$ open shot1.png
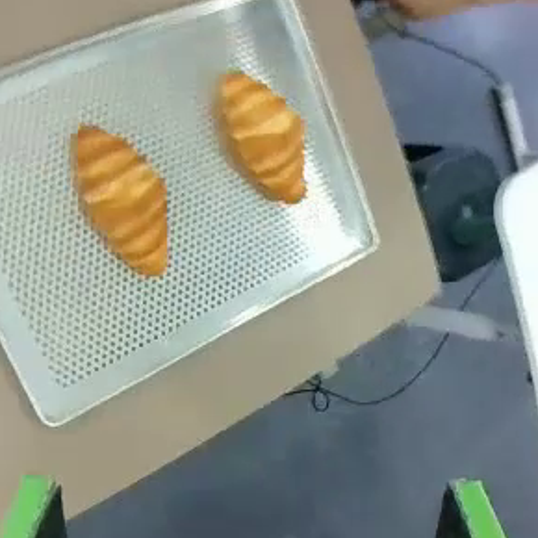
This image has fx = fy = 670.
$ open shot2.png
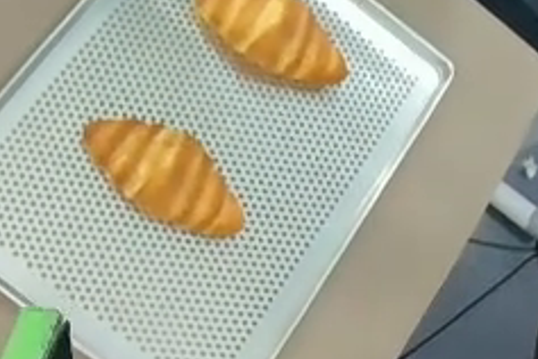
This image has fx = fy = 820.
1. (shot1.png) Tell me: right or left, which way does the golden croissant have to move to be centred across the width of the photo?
right
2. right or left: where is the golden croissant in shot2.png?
left
